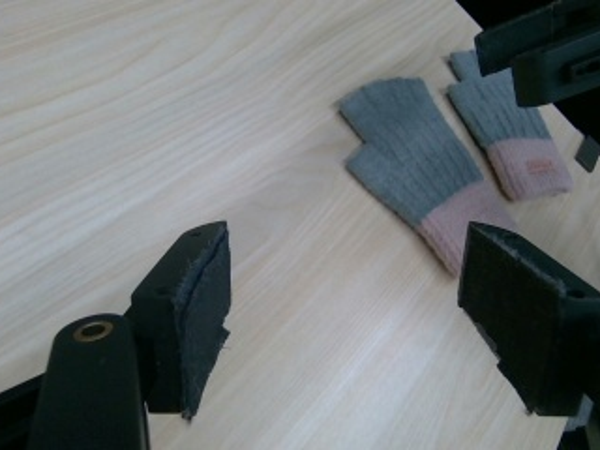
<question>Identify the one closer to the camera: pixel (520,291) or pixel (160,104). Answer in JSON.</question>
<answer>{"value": "pixel (520,291)"}</answer>
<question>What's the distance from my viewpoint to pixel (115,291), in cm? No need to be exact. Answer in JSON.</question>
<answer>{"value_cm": 20}</answer>
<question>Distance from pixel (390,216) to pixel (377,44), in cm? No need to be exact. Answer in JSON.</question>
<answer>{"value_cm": 16}</answer>
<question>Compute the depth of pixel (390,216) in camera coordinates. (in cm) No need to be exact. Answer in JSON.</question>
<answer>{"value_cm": 28}</answer>
